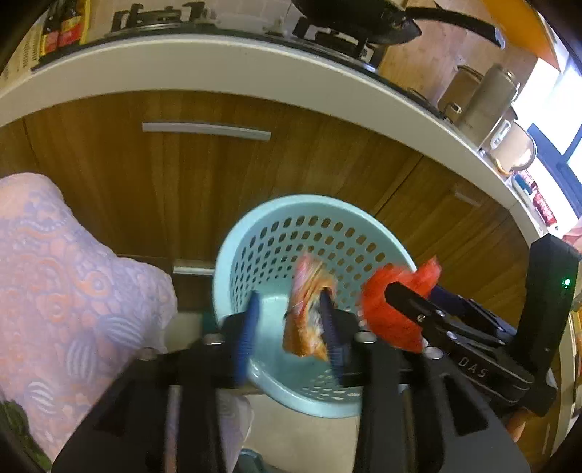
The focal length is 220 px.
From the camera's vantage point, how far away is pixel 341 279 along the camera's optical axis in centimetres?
39.3

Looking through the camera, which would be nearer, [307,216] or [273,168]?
[273,168]

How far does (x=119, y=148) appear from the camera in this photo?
0.196 metres

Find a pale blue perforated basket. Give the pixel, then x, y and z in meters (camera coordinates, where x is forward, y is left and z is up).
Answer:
[312,225], at (0.332, -0.032, 0.023)

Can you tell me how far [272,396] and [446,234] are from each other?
572 mm

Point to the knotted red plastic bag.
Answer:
[393, 313]

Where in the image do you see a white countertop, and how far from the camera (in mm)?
[218,62], 142 mm

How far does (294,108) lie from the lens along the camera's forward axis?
0.676ft

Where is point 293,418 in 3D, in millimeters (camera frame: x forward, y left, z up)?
(574, -7, -590)

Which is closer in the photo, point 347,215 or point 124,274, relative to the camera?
point 124,274

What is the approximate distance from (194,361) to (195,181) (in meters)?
0.255

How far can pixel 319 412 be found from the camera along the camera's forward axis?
5.85 inches

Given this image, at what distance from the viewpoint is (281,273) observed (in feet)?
1.354

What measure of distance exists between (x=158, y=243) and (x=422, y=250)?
25.40 inches

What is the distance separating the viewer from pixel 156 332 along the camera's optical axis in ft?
0.502

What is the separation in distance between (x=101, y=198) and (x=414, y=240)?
65.1 centimetres

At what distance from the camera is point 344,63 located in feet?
0.718

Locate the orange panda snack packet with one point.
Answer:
[305, 320]

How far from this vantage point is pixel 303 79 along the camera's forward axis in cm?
16.9

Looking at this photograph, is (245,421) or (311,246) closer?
(245,421)

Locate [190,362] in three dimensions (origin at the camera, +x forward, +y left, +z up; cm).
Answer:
(6.6, 3.6, -4.3)
